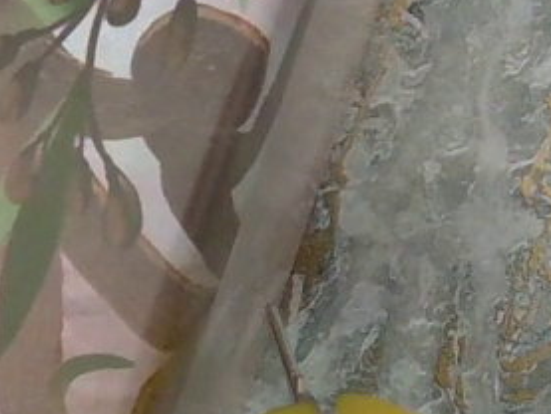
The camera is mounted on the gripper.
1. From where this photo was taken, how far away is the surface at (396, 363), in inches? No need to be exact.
6 inches
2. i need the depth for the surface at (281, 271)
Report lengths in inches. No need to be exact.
6 inches
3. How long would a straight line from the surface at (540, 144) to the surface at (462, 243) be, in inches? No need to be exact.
1 inch
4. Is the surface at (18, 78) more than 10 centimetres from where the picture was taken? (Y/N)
N
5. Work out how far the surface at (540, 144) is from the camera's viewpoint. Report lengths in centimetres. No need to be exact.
15 centimetres
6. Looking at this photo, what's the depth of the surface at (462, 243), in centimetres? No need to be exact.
15 centimetres
